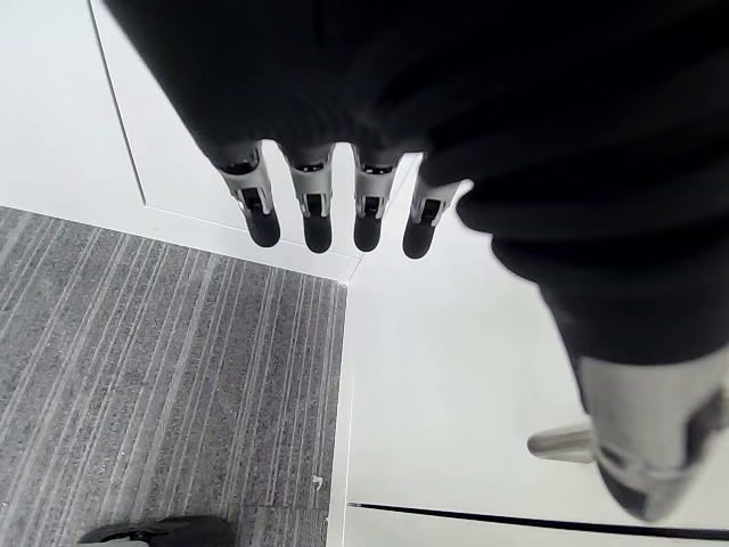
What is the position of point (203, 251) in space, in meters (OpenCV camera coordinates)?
(-0.344, -0.062, 0.698)

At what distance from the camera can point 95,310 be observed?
1.916ft

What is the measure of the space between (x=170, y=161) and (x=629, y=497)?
58.7 cm

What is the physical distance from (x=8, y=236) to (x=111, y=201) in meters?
0.202

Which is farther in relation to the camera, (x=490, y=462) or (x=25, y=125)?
(x=25, y=125)

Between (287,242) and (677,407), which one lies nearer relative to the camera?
(677,407)

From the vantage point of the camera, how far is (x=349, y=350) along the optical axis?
26.04 inches

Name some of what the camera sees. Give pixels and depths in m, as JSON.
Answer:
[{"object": "grey striped floor", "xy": [160, 376], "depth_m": 0.568}]

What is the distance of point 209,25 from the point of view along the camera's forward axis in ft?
0.176

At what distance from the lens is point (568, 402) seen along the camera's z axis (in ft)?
0.546

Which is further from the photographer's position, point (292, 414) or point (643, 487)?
point (292, 414)

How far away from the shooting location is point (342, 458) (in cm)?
55.4

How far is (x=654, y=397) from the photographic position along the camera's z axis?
8.0 centimetres

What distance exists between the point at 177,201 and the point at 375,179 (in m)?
0.537

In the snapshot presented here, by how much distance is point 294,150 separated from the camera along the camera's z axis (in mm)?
95

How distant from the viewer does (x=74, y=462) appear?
482 mm

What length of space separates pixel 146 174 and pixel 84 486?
451mm

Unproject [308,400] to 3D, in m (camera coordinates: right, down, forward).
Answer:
(-0.119, 0.215, 0.624)
